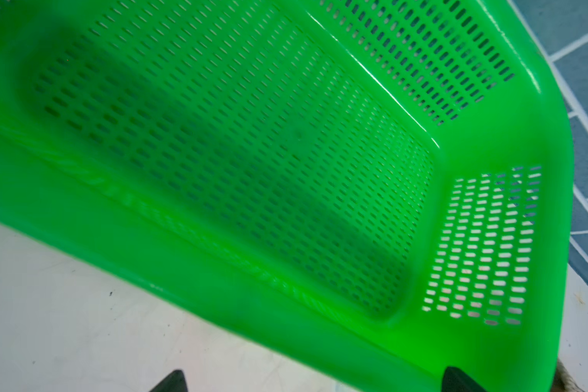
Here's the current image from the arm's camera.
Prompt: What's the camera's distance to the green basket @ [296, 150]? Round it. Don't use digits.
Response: Twenty-one centimetres

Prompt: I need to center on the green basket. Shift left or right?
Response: Left

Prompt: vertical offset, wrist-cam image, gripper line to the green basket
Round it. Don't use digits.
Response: Up five centimetres

